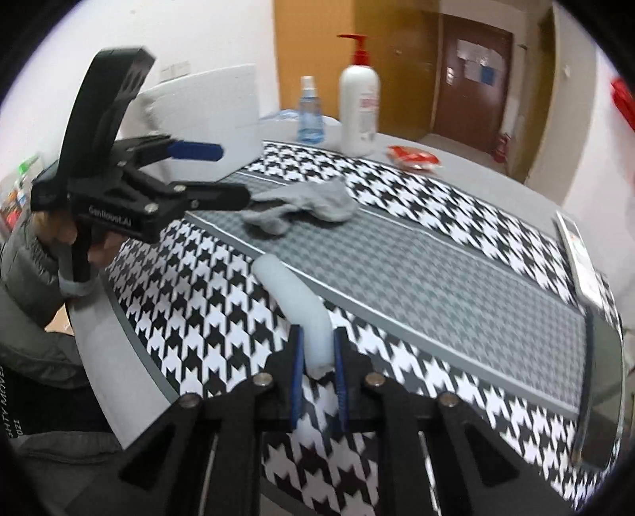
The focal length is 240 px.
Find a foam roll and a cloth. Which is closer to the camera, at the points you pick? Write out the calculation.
Foam roll: pixel (303, 309), depth ≈ 13.2 cm
Cloth: pixel (327, 201), depth ≈ 22.6 cm
Depths: 13.2 < 22.6
Answer: foam roll
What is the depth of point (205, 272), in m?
0.192
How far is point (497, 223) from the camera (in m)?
0.230
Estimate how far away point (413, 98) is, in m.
1.908
